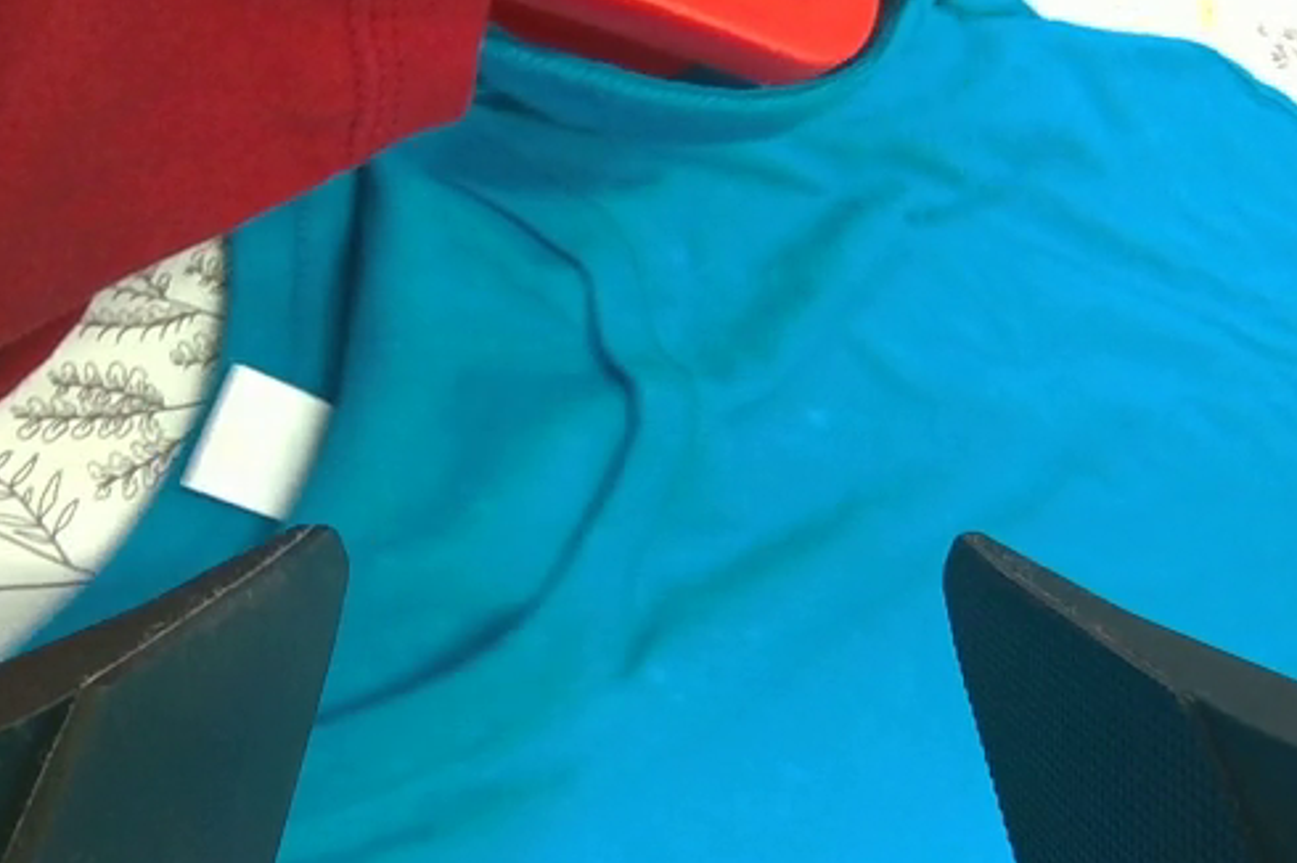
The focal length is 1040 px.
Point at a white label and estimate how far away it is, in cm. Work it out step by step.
Pixel: (263, 430)
Endpoints: (233, 504), (283, 384)
Size in pixels = √((283 - 233)² + (504 - 384)²) = 130 px
Physical size ≈ 2.6 cm
Depth = focal length · physical size / size in pixels = 1040 · 2.6 / 130 = 20.8 cm
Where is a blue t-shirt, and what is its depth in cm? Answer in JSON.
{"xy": [681, 363], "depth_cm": 26.3}
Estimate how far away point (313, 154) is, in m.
0.160
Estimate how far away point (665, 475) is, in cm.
25.7
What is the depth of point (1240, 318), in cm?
40.7
